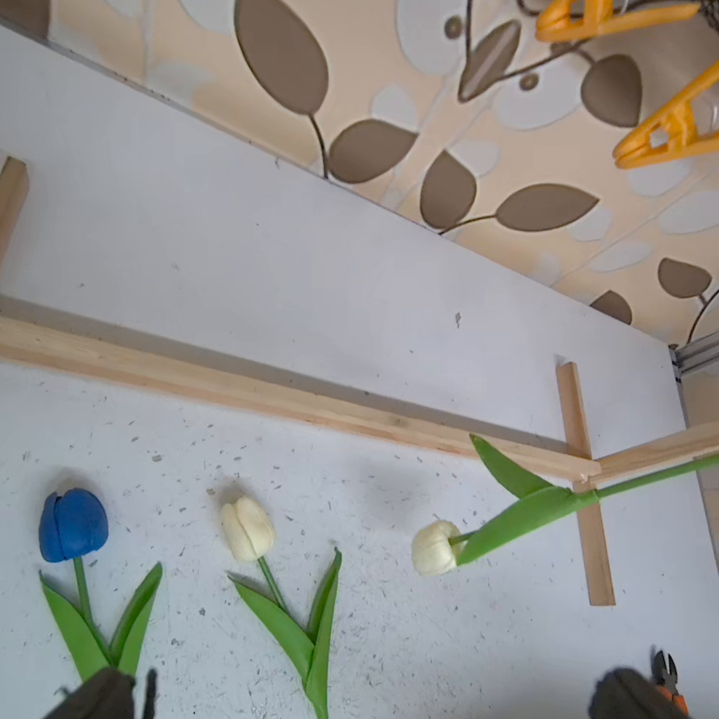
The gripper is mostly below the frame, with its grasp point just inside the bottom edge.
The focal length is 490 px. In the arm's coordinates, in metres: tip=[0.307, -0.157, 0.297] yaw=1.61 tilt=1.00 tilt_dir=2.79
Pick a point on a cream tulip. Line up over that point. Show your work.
Cream tulip: at (247, 526)
Going straight down, the gripper lands at: (149, 667)
Error right in the picture ≈ 0.045 m
Error up in the picture ≈ 0.084 m
Picture right, in the arm's axes = (cos(yaw), sin(yaw)) = (cos(1.61), sin(1.61)) = (-0.039, 0.999)
Picture up, in the arm's axes = (-sin(yaw), cos(yaw)) = (-0.999, -0.039)
Move = error right × picture right + error up × picture up = 0.045 × (-0.039, 0.999) + 0.084 × (-0.999, -0.039) = (-0.086, 0.042) m
Target = tip + move = (0.307, -0.157) + (-0.086, 0.042) = (0.221, -0.115) m
Distance to move = √((-0.086)² + 0.042²) = 0.096 m
Already lined up (within 0.02 m)? 0.096 ≥ 0.02, so no
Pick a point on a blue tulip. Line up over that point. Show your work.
Blue tulip: at (72, 514)
Going straight down, the gripper lands at: (149, 667)
Error right in the picture ≈ -0.062 m
Error up in the picture ≈ 0.080 m
Picture right, in the arm's axes = (cos(yaw), sin(yaw)) = (cos(1.61), sin(1.61)) = (-0.039, 0.999)
Picture up, in the arm's axes = (-sin(yaw), cos(yaw)) = (-0.999, -0.039)
Move = error right × picture right + error up × picture up = -0.062 × (-0.039, 0.999) + 0.080 × (-0.999, -0.039) = (-0.078, -0.065) m
Target = tip + move = (0.307, -0.157) + (-0.078, -0.065) = (0.229, -0.222) m
Distance to move = √((-0.078)² + (-0.065)²) = 0.102 m
Already lined up (within 0.02 m)? 0.102 ≥ 0.02, so no
